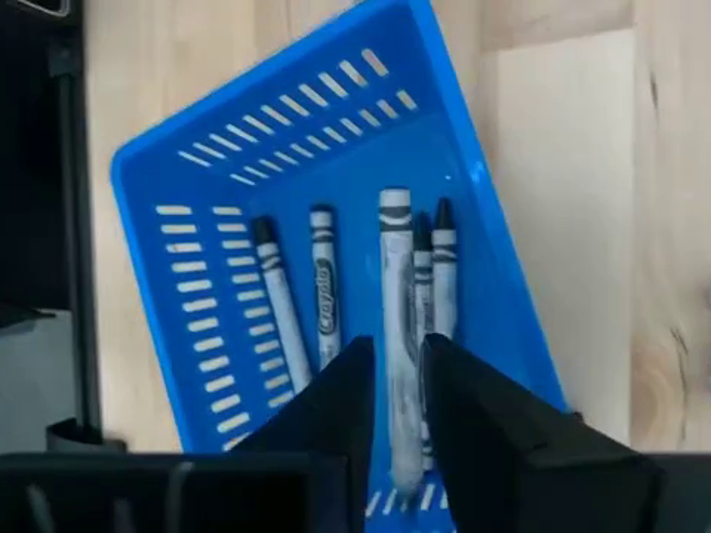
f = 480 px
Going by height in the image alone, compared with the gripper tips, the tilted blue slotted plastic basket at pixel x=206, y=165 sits higher.
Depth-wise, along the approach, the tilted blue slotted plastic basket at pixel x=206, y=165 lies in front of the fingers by 3 inches.
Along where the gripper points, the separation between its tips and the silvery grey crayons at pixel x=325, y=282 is 3 inches.
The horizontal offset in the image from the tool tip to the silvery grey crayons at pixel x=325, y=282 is 1 inch to the left.
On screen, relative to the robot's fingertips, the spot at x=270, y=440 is lower.
